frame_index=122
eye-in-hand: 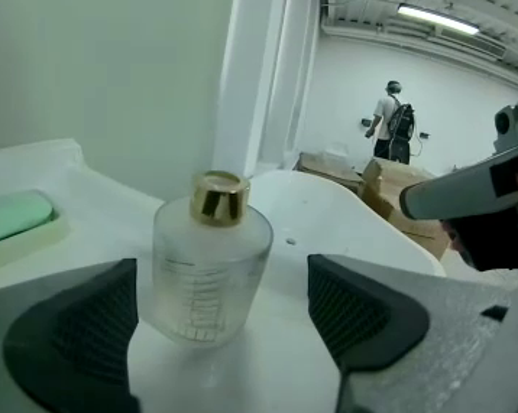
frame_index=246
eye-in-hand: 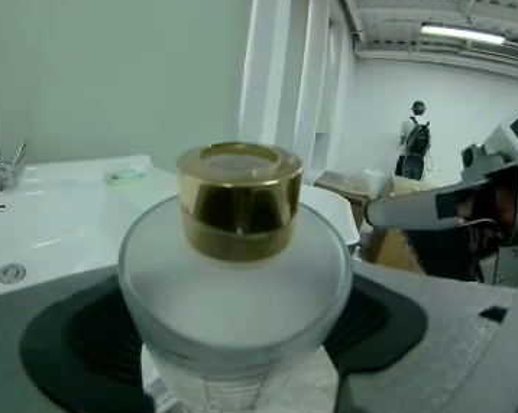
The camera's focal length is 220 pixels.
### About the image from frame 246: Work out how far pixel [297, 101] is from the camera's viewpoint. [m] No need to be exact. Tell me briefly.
2.2 m or so.

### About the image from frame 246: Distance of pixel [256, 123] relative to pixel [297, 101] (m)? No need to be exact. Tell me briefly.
1.0 m

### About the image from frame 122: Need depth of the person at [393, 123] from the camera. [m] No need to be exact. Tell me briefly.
Around 2.4 m.

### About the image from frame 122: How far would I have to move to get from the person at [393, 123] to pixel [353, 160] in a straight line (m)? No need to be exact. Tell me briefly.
Roughly 1.6 m in a straight line.

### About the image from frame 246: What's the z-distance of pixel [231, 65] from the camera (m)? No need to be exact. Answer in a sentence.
Its depth is about 1.2 m.

